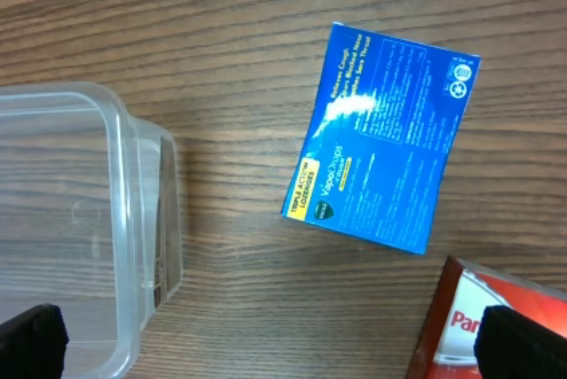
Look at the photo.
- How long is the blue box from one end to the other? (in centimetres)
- About 10.9 cm
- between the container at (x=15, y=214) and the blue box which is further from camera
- The container
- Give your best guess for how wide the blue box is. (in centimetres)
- About 7.5 cm
